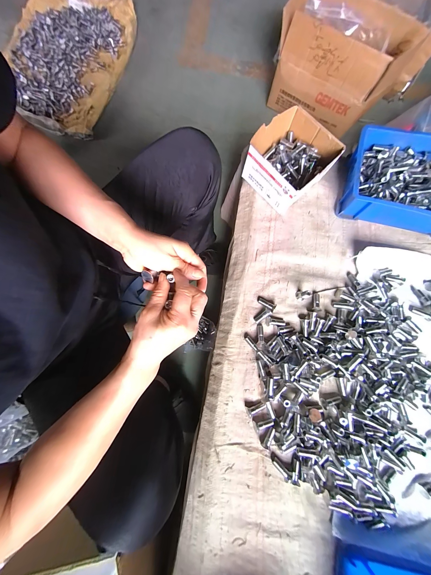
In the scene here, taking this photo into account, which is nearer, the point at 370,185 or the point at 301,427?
the point at 301,427

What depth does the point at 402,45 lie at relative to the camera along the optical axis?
762 millimetres

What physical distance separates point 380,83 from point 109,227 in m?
1.001

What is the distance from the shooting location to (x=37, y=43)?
0.935 metres

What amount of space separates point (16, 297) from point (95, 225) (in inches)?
4.76

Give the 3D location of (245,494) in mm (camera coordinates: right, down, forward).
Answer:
(51, 352, 352)

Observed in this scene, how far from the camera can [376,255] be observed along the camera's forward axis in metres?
0.441

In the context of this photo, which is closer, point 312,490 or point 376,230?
point 312,490

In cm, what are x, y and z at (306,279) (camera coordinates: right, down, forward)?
(19.2, -1.8, 43.3)

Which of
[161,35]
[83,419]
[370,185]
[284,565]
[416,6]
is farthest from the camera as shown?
[161,35]

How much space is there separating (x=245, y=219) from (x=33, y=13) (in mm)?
1510

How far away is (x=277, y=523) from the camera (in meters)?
0.350

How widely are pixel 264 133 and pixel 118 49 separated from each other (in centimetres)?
106.1

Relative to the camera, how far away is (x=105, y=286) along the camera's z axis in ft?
1.202

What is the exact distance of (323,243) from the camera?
450mm

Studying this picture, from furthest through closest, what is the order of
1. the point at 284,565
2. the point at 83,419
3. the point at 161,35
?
the point at 161,35 → the point at 284,565 → the point at 83,419

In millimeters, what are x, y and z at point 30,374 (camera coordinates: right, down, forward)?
(-181, 85, 202)

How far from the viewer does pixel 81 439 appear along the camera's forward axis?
22.1 cm

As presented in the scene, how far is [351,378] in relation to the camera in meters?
0.382

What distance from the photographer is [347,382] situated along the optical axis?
38.6cm

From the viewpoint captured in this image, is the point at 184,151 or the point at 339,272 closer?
the point at 184,151

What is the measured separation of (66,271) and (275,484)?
0.478m

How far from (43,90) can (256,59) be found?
981 millimetres
